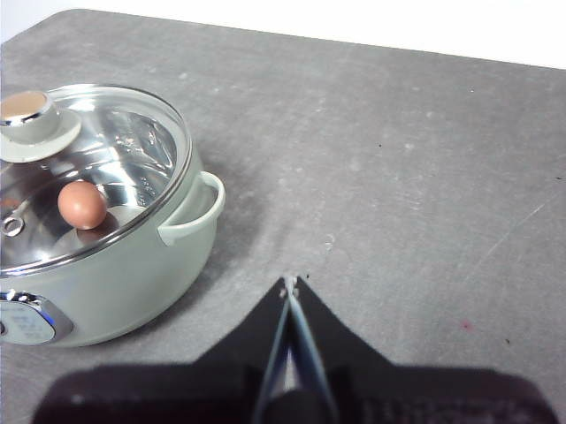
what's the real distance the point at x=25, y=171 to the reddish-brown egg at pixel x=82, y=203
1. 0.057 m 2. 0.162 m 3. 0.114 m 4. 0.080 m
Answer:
4
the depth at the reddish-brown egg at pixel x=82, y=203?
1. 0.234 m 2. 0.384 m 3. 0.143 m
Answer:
2
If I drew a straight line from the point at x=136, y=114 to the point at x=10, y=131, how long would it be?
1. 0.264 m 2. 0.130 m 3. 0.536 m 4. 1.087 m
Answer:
2
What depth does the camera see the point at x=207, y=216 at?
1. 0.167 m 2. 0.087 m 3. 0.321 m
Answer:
3
